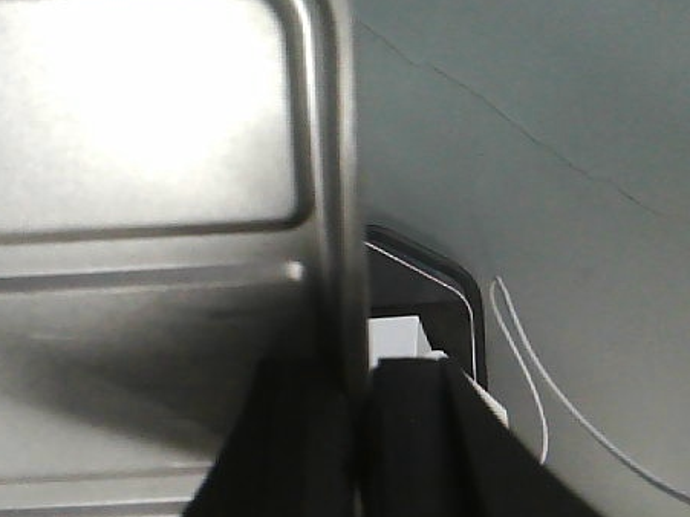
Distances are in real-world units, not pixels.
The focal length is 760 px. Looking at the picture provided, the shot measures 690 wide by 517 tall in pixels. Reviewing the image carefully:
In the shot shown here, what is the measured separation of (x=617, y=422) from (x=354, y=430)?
4.832ft

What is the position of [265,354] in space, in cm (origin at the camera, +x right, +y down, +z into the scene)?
(-1.2, 1.5, 11.8)

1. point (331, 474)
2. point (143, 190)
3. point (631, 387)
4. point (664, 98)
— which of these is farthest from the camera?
point (631, 387)

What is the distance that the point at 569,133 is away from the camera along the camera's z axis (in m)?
0.91

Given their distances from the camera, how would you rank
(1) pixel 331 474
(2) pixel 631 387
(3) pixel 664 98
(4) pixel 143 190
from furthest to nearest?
(2) pixel 631 387
(3) pixel 664 98
(4) pixel 143 190
(1) pixel 331 474

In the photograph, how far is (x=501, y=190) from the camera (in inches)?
37.46

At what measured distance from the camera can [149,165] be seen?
108mm

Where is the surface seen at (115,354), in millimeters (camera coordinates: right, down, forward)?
(-36, 15, 120)

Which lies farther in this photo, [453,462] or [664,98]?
[664,98]

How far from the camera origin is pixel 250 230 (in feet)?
0.37

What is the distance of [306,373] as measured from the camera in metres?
0.11

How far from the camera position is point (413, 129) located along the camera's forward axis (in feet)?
3.24

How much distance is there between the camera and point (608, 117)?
35.63 inches

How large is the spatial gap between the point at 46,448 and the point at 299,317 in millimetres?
47

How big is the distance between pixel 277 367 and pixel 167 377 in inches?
0.82

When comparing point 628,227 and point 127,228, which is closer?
point 127,228

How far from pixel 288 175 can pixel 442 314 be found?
1086 mm

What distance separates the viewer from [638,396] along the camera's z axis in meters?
1.34

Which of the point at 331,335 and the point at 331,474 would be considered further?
the point at 331,335

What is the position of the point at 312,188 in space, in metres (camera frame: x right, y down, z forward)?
(-0.005, -0.010, 0.110)

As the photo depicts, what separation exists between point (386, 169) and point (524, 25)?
42.2cm

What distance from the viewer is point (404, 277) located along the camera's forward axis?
125.9 cm

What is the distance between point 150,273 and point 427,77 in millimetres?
877
